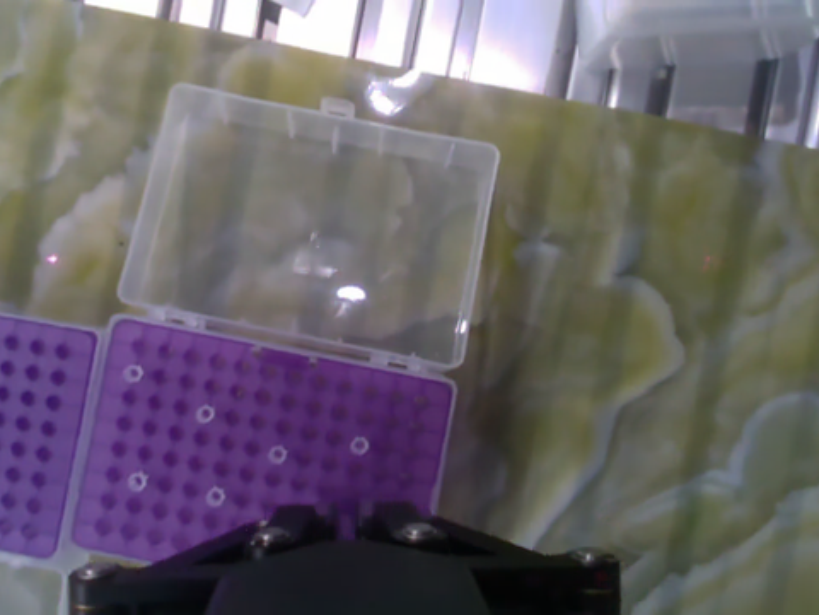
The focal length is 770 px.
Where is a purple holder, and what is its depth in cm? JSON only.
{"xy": [243, 427], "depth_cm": 26.2}
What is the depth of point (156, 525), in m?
0.261
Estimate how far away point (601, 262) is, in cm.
30.8
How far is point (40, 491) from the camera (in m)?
0.267
